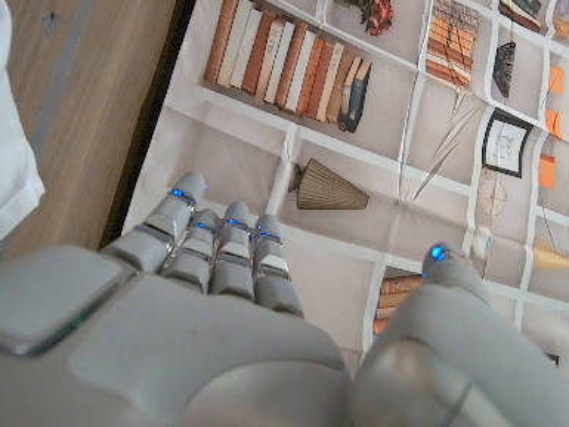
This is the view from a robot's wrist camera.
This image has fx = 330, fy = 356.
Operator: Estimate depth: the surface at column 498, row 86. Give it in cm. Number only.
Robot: 62.4
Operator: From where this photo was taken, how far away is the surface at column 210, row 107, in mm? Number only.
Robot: 480
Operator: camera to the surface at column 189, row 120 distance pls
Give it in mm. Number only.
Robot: 467
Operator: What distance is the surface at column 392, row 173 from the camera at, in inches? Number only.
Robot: 21.6
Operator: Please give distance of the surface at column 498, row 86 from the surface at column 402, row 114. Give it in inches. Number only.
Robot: 9.1
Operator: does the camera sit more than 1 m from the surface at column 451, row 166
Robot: No.
